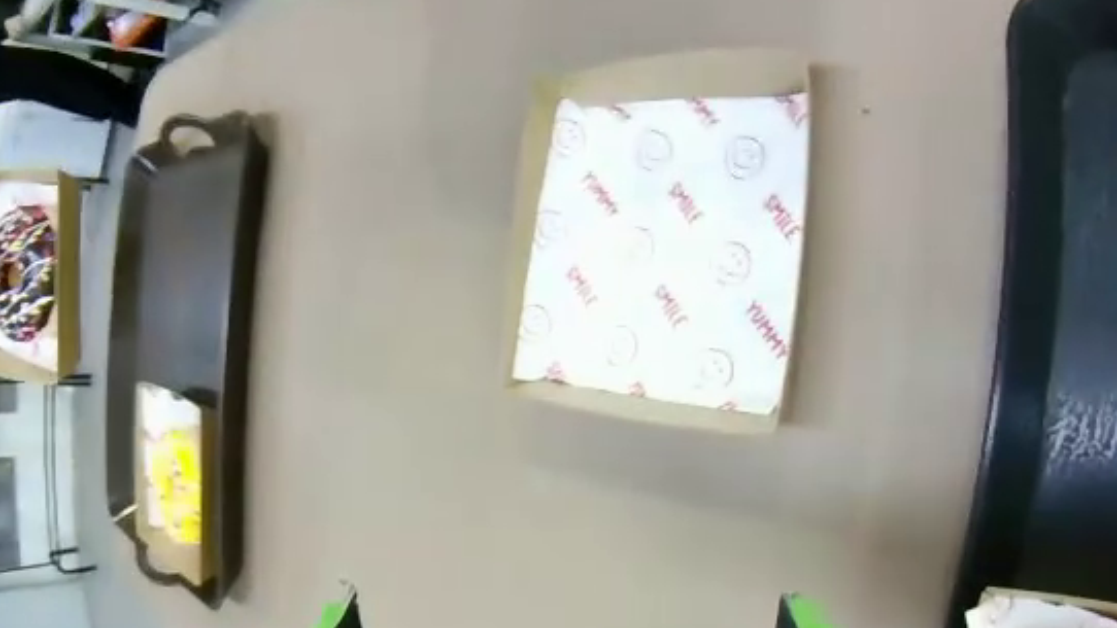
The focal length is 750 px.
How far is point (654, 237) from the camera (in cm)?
31.5
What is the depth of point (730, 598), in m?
0.299
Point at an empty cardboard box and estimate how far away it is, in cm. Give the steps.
Location: (660, 241)
Edges: (644, 421), (675, 54)
Apparent size = √((675 - 644)² + (421 - 54)²) = 368 px
Actual size ≈ 15.9 cm
Distance from the camera = focal length × actual size / apparent size = 750 × 15.9 / 368 = 32.4 cm
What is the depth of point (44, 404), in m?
3.221
